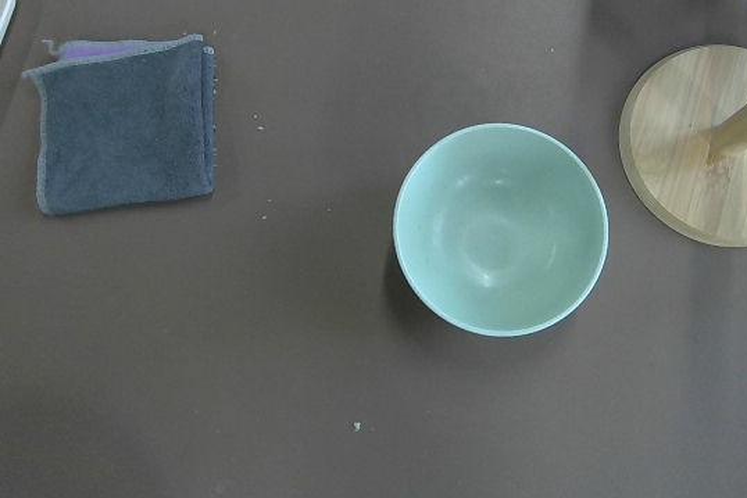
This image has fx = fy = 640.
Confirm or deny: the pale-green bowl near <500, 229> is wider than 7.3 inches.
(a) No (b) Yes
a
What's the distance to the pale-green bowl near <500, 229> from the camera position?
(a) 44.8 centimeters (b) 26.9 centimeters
a
